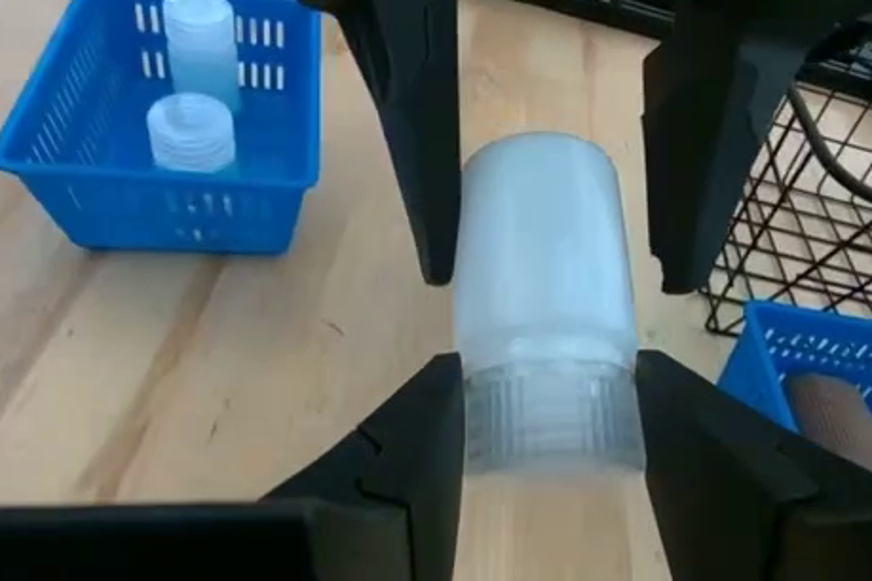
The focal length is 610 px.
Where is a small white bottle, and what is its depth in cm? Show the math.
Position in the image: (546, 323)
Opposite edges: (455, 308), (631, 298)
Size in pixels = sqrt((631 - 455)^2 + (308 - 298)^2) = 176 px
Physical size: about 3.1 cm
Depth = focal length * physical size / size in pixels = 610 * 3.1 / 176 = 10.7 cm
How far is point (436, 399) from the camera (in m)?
0.084
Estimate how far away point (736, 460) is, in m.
0.067
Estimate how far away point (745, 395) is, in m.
0.263
